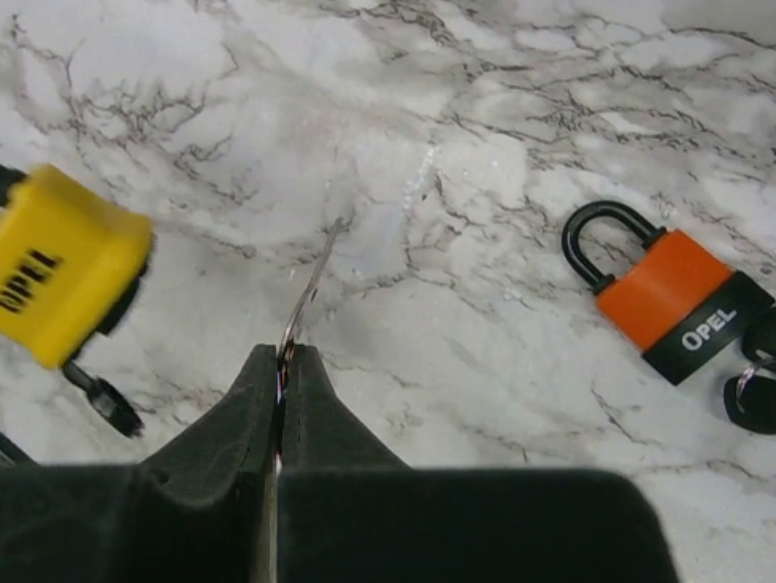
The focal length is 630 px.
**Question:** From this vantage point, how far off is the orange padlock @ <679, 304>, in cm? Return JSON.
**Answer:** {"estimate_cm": 22.5}

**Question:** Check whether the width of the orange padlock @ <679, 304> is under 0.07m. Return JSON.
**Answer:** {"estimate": true}

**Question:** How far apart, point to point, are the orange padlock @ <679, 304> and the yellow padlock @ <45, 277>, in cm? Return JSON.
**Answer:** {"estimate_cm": 21.2}

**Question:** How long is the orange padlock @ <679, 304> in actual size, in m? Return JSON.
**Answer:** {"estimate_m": 0.071}

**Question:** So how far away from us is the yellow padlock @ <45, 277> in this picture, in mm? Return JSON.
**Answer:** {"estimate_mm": 158}

